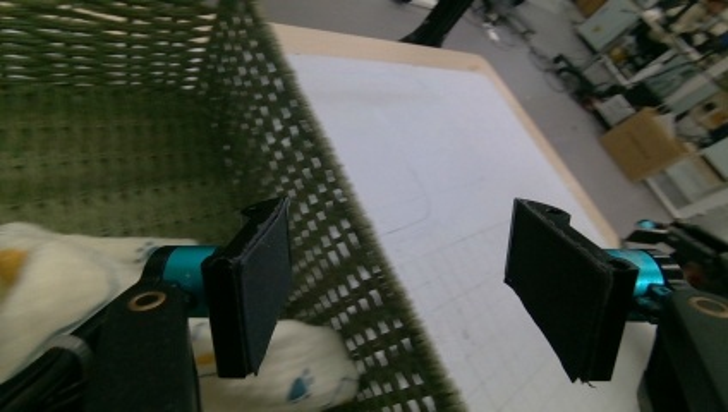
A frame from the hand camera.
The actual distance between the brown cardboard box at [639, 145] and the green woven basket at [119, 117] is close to 3245 millimeters.
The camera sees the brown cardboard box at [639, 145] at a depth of 2659 millimeters.
